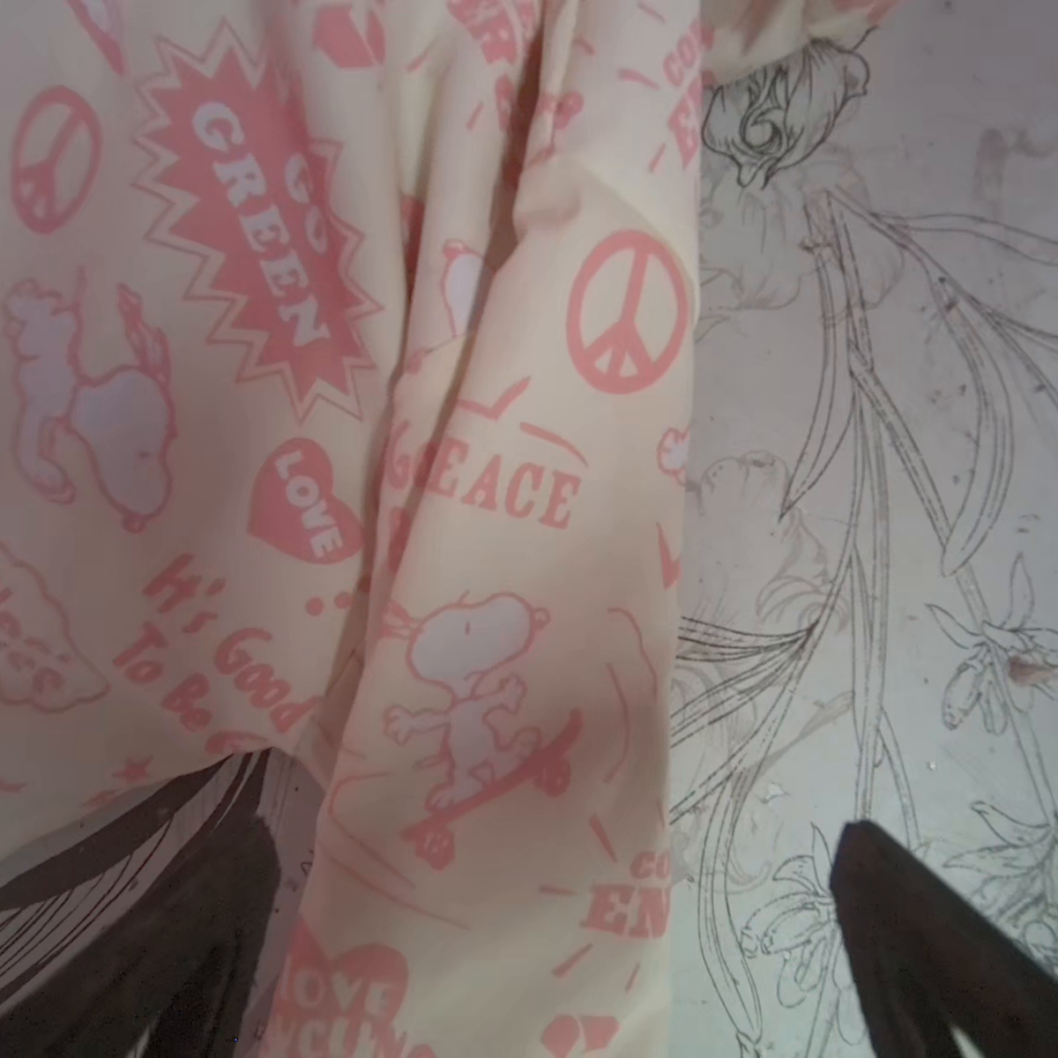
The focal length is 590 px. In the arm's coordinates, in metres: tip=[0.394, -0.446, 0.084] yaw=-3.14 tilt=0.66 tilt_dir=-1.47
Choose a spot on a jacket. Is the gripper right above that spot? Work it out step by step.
Jacket: at (195, 366)
Going straight down, the gripper lands at: (572, 787)
Gap right in the picture ≈ -0.088 m
Gap up in the picture ≈ 0.093 m
Picture right, in the arm's axes = (cos(yaw), sin(yaw)) = (cos(-3.14), sin(-3.14)) = (-1.000, -0.002)
Picture up, in the arm's axes = (-sin(yaw), cos(yaw)) = (0.002, -1.000)
Move = gap right · picture right + gap up · picture up = -0.088 · (-1.000, -0.002) + 0.093 · (0.002, -1.000) = (0.088, -0.093) m
Goal = tip + move = (0.394, -0.446) + (0.088, -0.093) = (0.482, -0.539) m
Distance to move = √(0.088² + (-0.093)²) = 0.128 m
Lined up (within 0.02 m)? 0.128 ≥ 0.02, so no
